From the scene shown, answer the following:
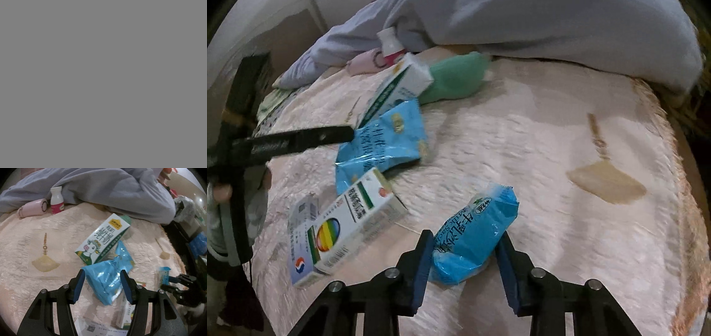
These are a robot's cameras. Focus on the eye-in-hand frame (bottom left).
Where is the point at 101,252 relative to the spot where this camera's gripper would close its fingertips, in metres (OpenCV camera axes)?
(-0.001, -0.036, 0.013)

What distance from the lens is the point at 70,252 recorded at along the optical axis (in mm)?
178

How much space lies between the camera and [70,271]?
157mm

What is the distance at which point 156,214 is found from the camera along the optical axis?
0.726ft

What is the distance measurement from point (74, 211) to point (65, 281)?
205 mm

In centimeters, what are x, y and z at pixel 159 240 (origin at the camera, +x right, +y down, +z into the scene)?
(23.5, -4.8, 26.3)

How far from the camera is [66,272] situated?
152mm

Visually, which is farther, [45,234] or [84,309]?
[45,234]

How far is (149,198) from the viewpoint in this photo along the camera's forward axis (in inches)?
6.85

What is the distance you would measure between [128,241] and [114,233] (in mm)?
103

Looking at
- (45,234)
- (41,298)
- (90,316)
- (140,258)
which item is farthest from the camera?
(140,258)

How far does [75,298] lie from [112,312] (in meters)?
0.106

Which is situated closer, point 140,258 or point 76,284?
point 76,284

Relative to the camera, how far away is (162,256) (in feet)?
0.756

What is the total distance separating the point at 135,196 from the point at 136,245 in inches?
6.27

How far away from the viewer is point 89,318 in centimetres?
11.2

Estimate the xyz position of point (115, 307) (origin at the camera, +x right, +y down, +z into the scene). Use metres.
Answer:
(0.028, 0.113, 0.134)

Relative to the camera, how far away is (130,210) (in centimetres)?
23.5

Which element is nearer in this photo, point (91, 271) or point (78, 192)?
point (91, 271)

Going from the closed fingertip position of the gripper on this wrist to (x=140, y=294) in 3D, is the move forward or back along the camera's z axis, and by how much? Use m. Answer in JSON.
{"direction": "back", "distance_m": 0.068}

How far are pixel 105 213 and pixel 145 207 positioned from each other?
147 millimetres

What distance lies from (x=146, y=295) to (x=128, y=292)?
21 millimetres

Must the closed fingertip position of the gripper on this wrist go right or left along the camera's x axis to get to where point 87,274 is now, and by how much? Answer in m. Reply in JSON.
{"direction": "left", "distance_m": 0.023}

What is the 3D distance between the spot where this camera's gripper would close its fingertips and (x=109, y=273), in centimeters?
1.2

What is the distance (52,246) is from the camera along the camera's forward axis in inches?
6.60

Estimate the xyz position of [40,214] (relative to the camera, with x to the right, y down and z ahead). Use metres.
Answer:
(-0.224, -0.138, 0.197)

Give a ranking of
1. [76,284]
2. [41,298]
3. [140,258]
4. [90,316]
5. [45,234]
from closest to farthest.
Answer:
[41,298] → [76,284] → [90,316] → [45,234] → [140,258]
